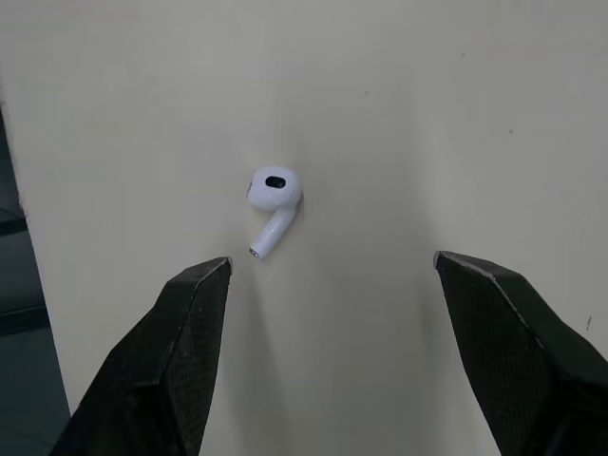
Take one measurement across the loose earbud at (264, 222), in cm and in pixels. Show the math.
True size ~ 3.0 cm
Endpoints: (254, 254), (283, 168)
Apparent size = sqrt((283 - 254)**2 + (254 - 168)**2) = 91 px
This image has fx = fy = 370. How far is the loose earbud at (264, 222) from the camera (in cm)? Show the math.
Distance = focal length * true size / apparent size = 370 * 3.0 / 91 = 12.2 cm
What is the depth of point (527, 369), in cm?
6.2
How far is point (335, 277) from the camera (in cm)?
12.9
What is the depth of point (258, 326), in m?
0.128
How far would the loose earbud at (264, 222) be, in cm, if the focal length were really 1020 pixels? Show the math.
Distance = focal length * true size / apparent size = 1020 * 3.0 / 91 = 33.6 cm
